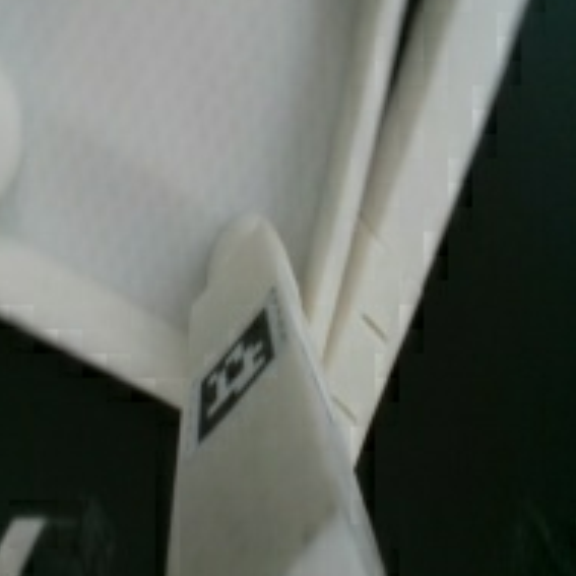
Depth estimate for pixel (266, 425), please. In millimeters, please. Roughly is fine.
=> 94 mm.
distance from camera to pixel (89, 345) (millimeters)? Roughly is fine.
=> 169 mm.
depth check: pixel (211, 25) vs pixel (489, 437), which is farther
=> Pixel (489, 437).
What's the z-distance of pixel (455, 446) from the camera (millimeters)? Roughly is fine.
=> 217 mm.
What's the camera depth reading for pixel (68, 102) (millimeters)? Roughly is fine.
=> 171 mm.
